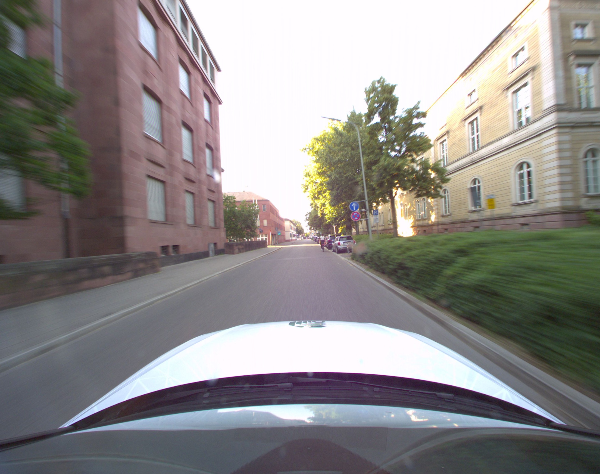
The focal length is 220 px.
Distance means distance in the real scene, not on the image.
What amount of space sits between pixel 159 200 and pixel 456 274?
14.1m

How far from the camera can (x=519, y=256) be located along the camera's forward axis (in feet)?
11.8

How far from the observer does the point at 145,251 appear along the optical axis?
10.7m

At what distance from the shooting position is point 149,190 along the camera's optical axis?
11.8m

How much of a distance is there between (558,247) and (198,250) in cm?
1695

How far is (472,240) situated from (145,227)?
1285cm

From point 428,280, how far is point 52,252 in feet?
42.6

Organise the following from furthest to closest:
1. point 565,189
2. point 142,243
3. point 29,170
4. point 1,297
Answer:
point 565,189
point 142,243
point 1,297
point 29,170

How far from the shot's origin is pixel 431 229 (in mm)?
33601

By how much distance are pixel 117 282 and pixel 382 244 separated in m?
9.91

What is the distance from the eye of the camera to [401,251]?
7.02 m

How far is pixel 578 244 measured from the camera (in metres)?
3.58

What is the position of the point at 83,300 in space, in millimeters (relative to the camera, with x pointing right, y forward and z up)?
(-5735, 5830, -1670)

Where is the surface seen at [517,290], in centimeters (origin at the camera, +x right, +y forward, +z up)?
(283, 297, -71)

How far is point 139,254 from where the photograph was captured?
928 centimetres

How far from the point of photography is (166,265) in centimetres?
1207

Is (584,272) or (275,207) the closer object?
(584,272)

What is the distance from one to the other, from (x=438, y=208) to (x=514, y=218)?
443 inches

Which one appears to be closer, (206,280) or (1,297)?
(1,297)

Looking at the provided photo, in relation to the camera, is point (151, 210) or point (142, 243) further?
point (151, 210)

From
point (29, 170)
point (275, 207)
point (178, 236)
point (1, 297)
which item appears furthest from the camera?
point (275, 207)

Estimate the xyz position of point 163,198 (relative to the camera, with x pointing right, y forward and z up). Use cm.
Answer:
(-804, 1286, 211)

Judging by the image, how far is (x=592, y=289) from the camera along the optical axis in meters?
2.25
